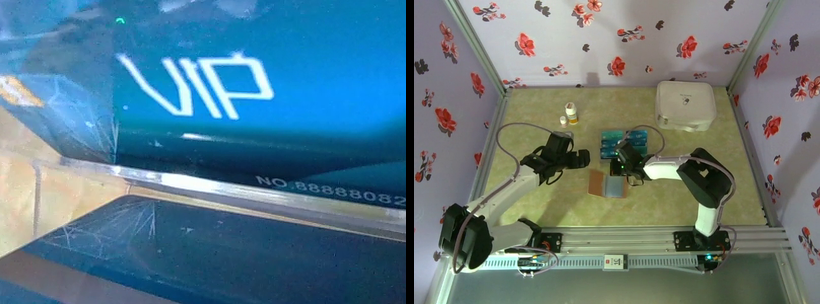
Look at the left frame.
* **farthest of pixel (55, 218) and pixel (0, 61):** pixel (55, 218)
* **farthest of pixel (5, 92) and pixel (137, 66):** pixel (5, 92)
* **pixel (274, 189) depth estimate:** 8.1 centimeters
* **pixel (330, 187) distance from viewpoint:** 7.3 centimeters
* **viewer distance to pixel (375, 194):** 6.9 centimeters
